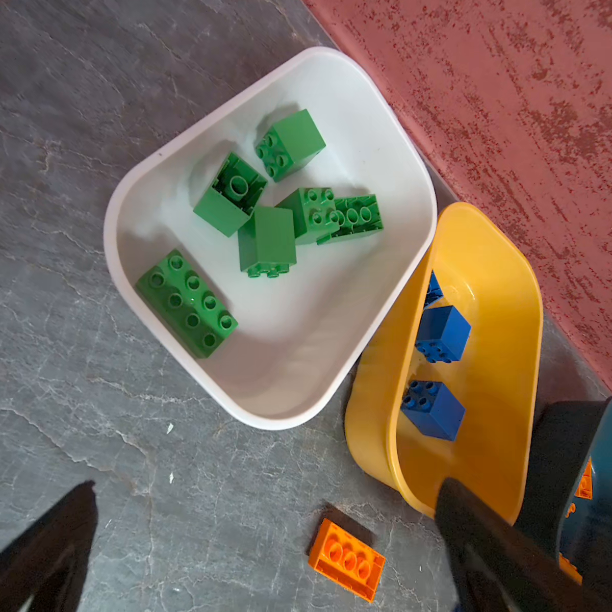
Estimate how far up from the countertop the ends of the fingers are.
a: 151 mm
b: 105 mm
a: 151 mm
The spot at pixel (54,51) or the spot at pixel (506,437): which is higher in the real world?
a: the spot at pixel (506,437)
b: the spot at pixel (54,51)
a: the spot at pixel (506,437)
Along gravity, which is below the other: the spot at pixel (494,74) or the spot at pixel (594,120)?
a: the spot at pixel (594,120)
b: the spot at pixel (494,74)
b: the spot at pixel (494,74)
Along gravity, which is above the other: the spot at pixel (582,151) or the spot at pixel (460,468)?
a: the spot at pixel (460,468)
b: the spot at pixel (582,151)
b: the spot at pixel (582,151)
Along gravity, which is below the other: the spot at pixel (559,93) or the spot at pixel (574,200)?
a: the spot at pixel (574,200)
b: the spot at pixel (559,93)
a: the spot at pixel (574,200)
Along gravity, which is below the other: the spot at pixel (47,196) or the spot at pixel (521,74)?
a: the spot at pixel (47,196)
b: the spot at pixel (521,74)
a: the spot at pixel (47,196)
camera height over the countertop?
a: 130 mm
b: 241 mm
b: 241 mm
